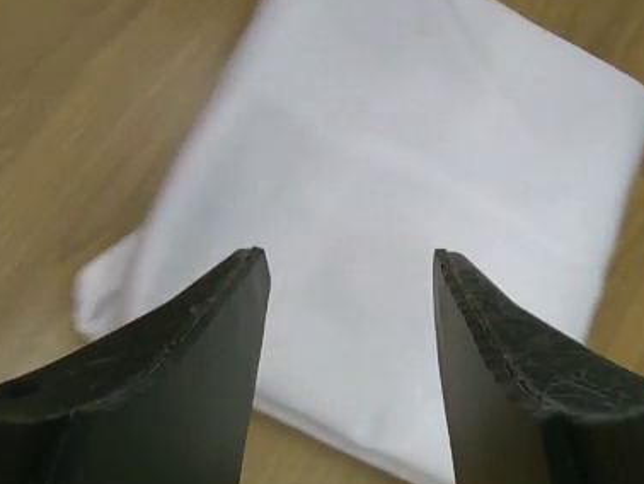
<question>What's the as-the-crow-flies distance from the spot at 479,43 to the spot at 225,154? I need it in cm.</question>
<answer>It's about 13.3 centimeters.</answer>
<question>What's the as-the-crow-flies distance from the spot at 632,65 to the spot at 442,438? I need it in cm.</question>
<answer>It's about 23.1 centimeters.</answer>
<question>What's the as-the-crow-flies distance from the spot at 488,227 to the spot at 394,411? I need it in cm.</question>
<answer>It's about 8.8 centimeters.</answer>
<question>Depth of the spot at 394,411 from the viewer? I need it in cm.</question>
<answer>Its depth is about 27.2 centimeters.</answer>
